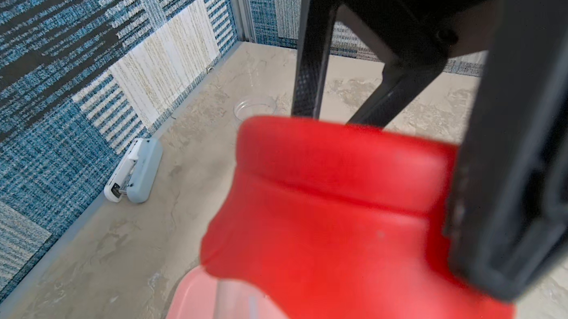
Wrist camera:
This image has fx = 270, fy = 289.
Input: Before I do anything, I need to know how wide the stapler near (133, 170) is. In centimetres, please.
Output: 5
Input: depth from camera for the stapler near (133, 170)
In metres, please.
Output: 0.39
